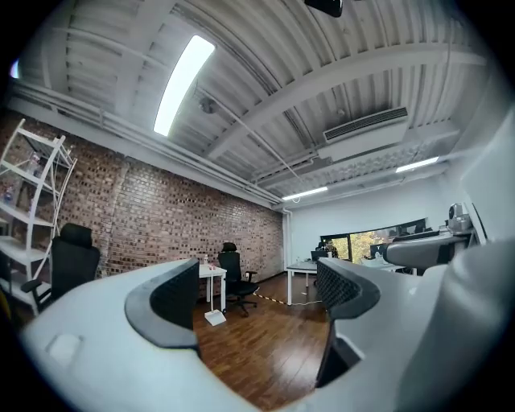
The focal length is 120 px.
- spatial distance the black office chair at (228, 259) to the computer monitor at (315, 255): 183 centimeters
